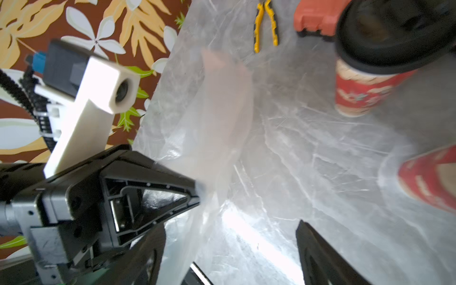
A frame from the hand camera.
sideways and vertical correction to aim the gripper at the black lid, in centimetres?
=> 13.4 centimeters right, 10.3 centimeters up
